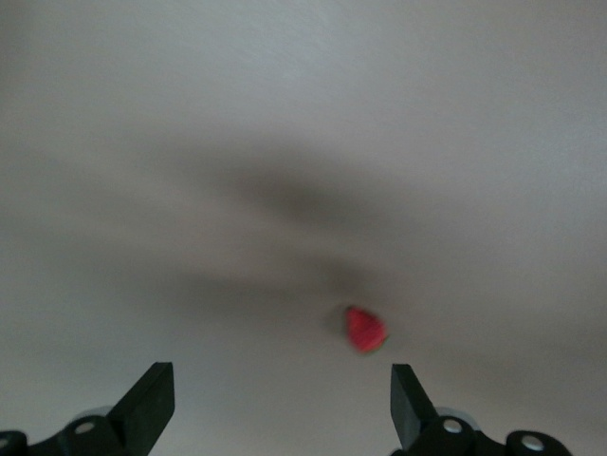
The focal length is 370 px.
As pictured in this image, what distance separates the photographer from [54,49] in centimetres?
23.2

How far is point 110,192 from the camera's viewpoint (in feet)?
0.867

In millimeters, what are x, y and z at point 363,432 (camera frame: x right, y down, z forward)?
(55, 194, 354)

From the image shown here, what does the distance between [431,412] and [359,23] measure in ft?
0.740

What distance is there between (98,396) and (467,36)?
411 mm

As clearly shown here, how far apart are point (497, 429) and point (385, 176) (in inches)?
11.24

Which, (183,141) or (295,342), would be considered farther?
(295,342)

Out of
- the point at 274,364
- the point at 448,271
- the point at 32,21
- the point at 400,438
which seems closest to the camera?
the point at 400,438

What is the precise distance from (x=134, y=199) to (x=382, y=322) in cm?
22.0

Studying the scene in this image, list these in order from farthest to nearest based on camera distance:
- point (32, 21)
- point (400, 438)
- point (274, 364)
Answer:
point (274, 364) > point (32, 21) > point (400, 438)

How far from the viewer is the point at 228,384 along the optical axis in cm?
32.7

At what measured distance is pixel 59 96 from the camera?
241 millimetres

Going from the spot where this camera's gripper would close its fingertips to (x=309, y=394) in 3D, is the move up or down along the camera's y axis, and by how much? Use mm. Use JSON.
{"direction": "down", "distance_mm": 86}

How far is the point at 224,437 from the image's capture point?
349mm

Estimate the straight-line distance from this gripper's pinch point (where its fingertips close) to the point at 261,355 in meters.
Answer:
0.163

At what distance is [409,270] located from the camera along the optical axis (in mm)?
296

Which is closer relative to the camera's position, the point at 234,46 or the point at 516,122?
the point at 234,46

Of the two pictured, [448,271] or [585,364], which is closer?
[448,271]

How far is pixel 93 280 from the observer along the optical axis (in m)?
0.287

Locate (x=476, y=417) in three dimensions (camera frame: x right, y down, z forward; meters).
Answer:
(0.165, 0.180, 0.354)

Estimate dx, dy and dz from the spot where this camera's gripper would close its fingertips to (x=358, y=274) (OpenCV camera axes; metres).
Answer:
(0.052, -0.029, 0.131)

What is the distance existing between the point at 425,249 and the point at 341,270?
6.8 cm

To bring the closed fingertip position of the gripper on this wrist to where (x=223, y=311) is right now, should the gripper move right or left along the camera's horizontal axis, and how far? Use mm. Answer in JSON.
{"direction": "left", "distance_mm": 58}

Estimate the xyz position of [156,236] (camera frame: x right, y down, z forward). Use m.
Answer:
(-0.114, 0.003, 0.277)

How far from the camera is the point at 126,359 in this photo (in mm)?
314

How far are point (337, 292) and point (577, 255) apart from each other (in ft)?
0.653

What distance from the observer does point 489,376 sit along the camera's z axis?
0.338m
